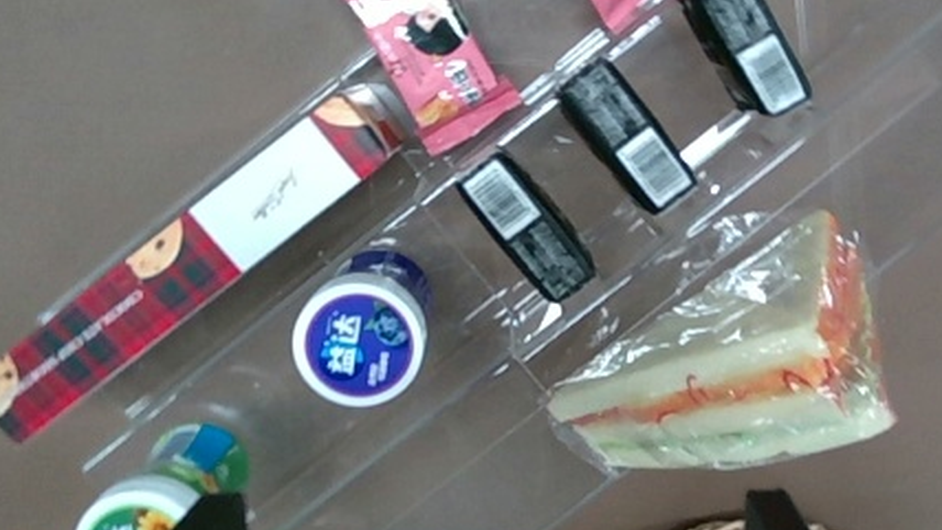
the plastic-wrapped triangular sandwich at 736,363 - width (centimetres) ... 7.7
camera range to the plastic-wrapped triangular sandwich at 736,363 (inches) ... 12.0
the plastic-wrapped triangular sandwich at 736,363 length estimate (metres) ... 0.125
